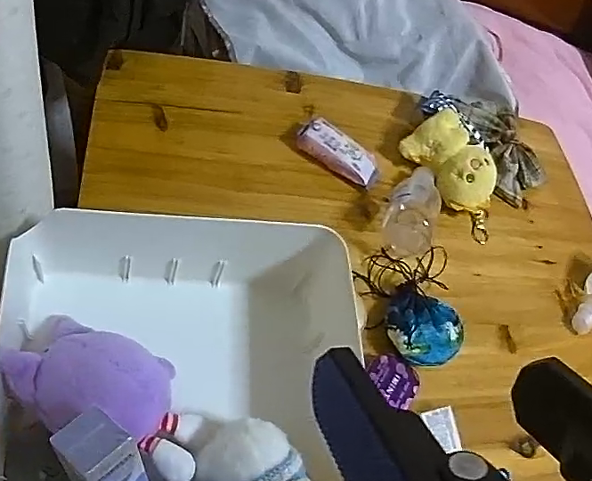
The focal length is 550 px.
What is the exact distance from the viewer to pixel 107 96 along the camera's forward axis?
0.51 m

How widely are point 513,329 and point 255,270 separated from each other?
30.2 centimetres

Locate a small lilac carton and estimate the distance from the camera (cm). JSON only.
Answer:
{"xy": [105, 468], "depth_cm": 25.7}

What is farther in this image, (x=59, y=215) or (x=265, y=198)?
(x=265, y=198)

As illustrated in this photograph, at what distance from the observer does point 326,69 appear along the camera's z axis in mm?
776

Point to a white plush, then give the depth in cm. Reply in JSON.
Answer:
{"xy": [263, 477], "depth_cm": 29.8}

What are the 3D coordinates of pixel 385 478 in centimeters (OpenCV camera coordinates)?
(1.7, 4.0, 8.6)

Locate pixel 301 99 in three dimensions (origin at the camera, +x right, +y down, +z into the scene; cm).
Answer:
(1.0, -15.8, 60.5)

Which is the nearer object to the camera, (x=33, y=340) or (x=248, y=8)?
(x=33, y=340)

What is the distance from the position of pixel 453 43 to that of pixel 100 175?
25.91 inches

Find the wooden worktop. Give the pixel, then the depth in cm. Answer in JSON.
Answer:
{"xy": [189, 126], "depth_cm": 52.4}

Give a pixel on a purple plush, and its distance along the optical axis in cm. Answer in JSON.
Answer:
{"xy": [88, 372], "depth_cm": 30.2}

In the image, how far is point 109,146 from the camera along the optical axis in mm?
475

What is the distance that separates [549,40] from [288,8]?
674 mm

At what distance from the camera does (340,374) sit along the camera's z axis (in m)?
0.11

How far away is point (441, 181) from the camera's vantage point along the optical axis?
0.57m

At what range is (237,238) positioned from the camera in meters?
0.39

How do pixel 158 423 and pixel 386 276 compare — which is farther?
pixel 386 276

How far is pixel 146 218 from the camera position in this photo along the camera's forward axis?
363 mm

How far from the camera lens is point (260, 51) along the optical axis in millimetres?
731

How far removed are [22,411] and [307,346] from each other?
20.9cm

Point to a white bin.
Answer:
(299, 275)
